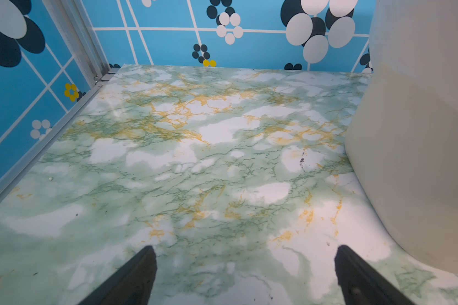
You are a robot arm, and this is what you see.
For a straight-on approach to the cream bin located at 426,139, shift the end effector 13 centimetres right and 3 centimetres up.
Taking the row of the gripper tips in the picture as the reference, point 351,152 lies above it.
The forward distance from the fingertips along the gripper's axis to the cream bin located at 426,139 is 6 centimetres.
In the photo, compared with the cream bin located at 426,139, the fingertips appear lower.
